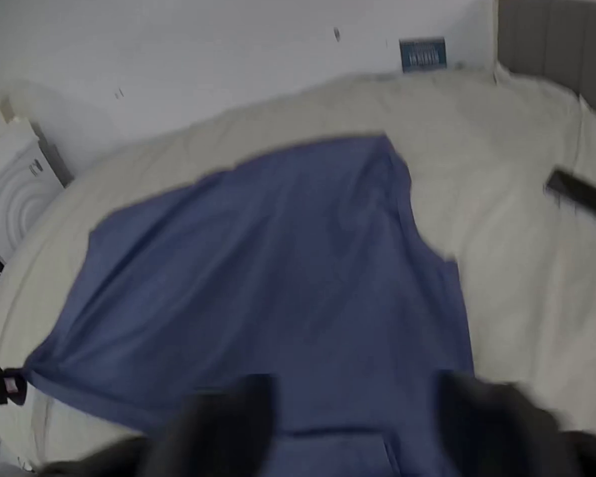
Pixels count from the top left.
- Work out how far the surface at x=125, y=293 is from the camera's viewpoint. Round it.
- Around 38 centimeters
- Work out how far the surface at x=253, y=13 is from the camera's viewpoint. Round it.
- Around 83 centimeters
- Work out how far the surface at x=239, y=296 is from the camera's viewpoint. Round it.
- Around 31 centimeters
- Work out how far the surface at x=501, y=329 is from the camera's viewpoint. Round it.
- Around 19 centimeters
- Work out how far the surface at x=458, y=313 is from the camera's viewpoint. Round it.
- Around 21 centimeters
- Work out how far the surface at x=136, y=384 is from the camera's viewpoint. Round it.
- Around 27 centimeters
